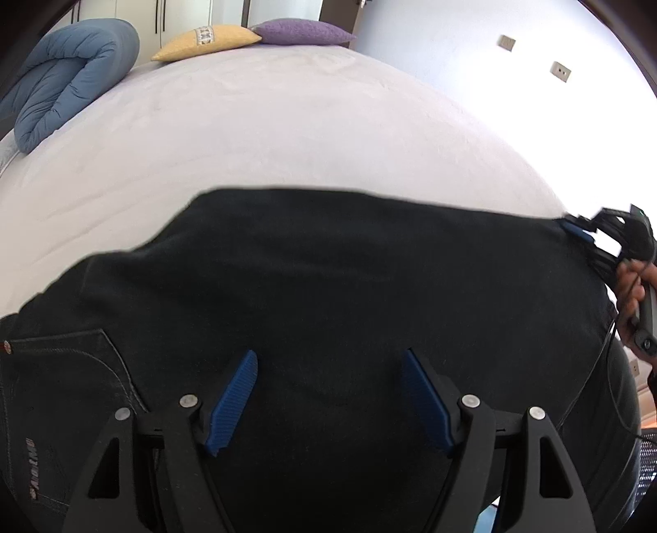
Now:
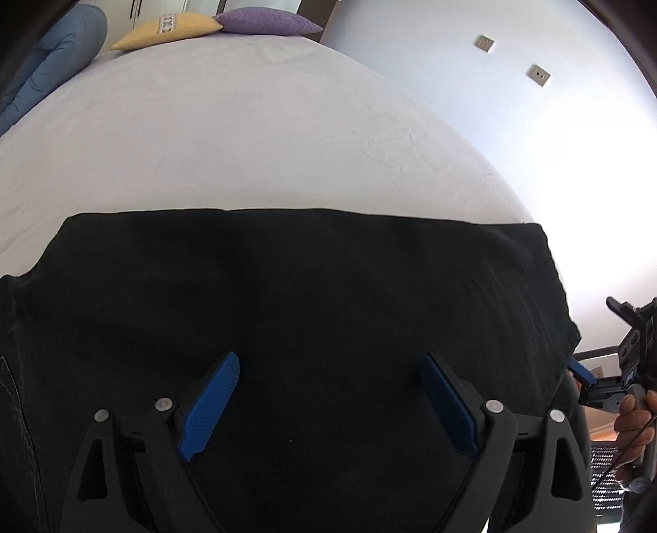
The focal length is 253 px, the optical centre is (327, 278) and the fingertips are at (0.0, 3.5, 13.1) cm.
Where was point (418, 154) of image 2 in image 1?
[477, 157]
